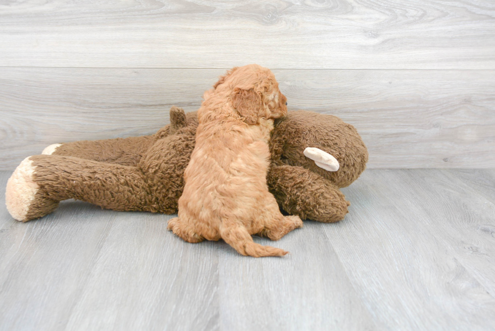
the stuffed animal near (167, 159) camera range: 98.8 cm
